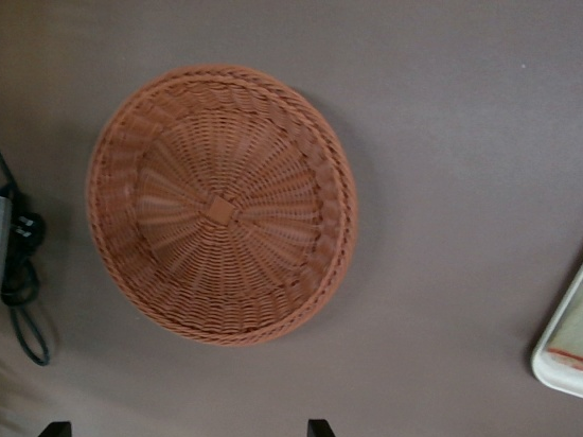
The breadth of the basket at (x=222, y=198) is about 29 cm.
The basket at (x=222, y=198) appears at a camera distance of 46 cm.
